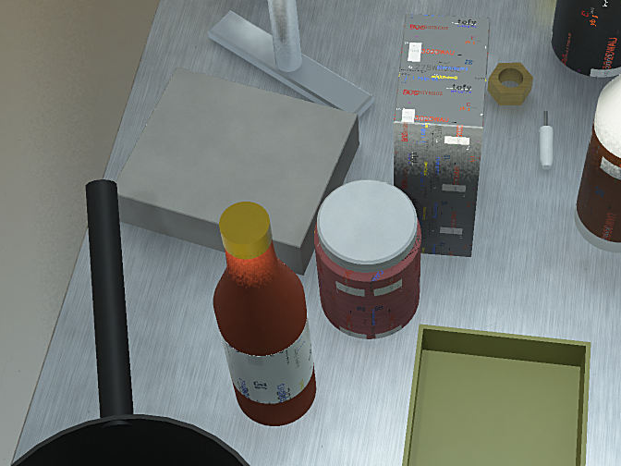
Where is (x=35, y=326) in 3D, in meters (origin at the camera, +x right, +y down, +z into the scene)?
(-0.394, 0.134, 1.859)

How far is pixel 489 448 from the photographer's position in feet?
3.028

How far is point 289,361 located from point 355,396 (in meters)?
0.105

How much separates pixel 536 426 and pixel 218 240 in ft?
0.922

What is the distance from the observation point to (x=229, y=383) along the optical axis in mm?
965

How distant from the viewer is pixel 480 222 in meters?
1.026

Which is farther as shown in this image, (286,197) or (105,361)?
(286,197)

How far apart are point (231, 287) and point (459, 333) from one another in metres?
0.206

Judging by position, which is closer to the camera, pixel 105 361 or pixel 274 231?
pixel 105 361

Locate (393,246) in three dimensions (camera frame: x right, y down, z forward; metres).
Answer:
(0.057, 0.009, 0.887)

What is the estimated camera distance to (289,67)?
1.097m

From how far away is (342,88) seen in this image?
1.089 m

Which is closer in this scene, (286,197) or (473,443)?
(473,443)

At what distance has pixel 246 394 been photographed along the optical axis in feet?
2.984

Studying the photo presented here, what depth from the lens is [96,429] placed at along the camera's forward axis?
0.836 m

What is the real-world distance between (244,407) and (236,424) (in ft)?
0.059

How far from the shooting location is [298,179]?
1005 mm
